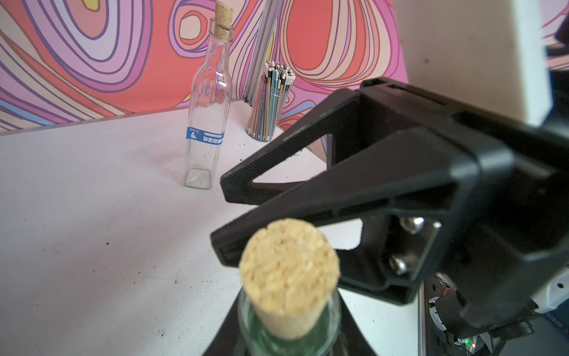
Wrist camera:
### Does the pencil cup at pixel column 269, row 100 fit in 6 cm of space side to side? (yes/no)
No.

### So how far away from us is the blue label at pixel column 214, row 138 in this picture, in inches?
That's 12.5 in.

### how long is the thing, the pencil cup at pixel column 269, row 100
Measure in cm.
It comes to about 16.3 cm.

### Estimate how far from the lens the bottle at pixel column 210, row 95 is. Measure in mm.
Close to 281 mm.

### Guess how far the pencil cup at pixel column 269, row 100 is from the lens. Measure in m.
That's 0.517 m.

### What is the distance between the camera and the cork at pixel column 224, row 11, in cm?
Close to 24.0 cm.

